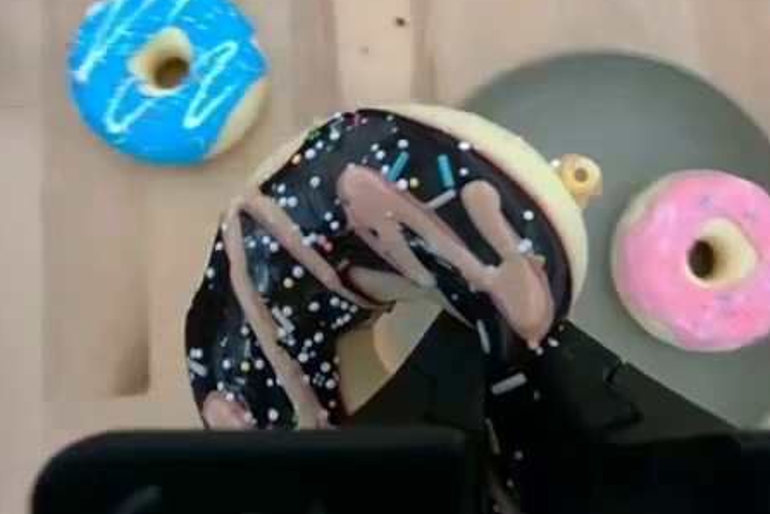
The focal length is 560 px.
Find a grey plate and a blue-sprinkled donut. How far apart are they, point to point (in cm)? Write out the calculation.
Grey plate: at (607, 106), depth ≈ 27.3 cm
Blue-sprinkled donut: at (164, 28), depth ≈ 24.2 cm
Offset in the image plane ≈ 20.4 cm
Depth offset = 27.3 - 24.2 = 3.1 cm
Distance = √(offset in the image plane² + depth offset²) = √(20.4² + 3.1²) = 20.6 cm
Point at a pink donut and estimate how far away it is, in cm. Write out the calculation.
Location: (707, 259)
Edges: (705, 171), (705, 351)
Apparent size = 351 - 171 = 180 px
True size ≈ 7.9 cm
Depth = focal length · true size / apparent size = 560 · 7.9 / 180 = 24.6 cm
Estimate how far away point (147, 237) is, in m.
0.26
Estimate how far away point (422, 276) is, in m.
0.09
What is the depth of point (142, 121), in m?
0.24
